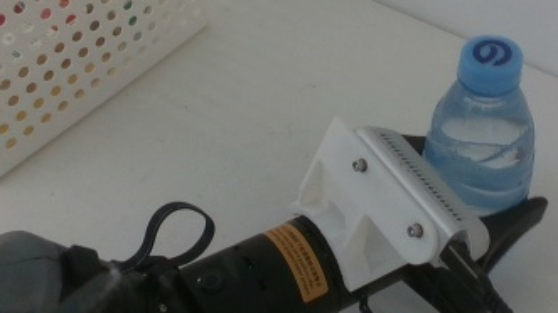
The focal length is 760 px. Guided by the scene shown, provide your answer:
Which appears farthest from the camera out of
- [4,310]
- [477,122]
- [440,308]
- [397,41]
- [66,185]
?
[397,41]

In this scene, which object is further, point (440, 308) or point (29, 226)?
point (29, 226)

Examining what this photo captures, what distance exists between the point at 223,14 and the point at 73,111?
0.165 meters

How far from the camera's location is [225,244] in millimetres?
520

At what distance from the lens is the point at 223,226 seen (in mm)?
530

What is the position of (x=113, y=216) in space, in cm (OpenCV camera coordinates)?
(-11.5, 4.2, 54.5)

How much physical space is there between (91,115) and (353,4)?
0.800 feet

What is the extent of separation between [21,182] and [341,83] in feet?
0.830

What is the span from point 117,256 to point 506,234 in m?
0.260

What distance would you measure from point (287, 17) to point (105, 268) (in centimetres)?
38.8

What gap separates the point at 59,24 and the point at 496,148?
1.016ft

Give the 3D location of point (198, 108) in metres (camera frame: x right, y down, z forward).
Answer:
(-0.064, -0.038, 0.607)

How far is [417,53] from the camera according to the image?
62.4 cm

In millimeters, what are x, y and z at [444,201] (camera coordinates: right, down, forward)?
(75, 20, 344)

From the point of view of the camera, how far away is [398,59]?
0.621 meters

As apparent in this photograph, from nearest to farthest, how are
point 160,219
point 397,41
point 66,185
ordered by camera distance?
1. point 160,219
2. point 66,185
3. point 397,41

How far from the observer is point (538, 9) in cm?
56.2

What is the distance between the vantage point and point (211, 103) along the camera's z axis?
609 millimetres

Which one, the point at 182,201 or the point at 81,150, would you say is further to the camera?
the point at 81,150

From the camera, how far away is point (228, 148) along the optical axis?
0.576 m

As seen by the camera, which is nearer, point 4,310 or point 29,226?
point 4,310

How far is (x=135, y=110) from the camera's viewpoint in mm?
612

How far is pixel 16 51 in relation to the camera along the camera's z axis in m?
0.515
